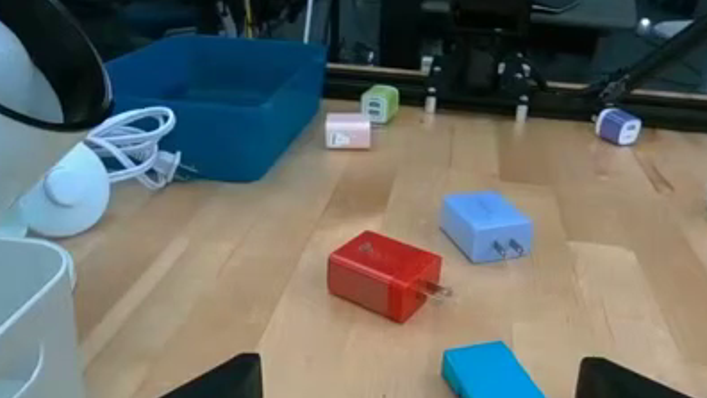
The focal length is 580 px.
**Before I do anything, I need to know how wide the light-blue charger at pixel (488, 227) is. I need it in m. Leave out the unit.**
0.063

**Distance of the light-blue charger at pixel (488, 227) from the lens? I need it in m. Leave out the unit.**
0.393

